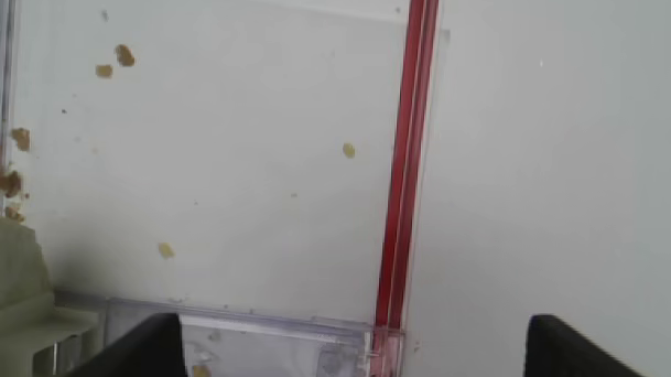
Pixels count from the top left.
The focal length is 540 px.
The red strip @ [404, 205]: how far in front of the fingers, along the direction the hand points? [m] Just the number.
0.091

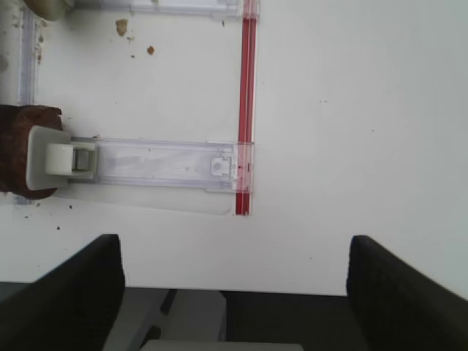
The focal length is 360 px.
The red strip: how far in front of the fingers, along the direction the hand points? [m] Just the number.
0.189

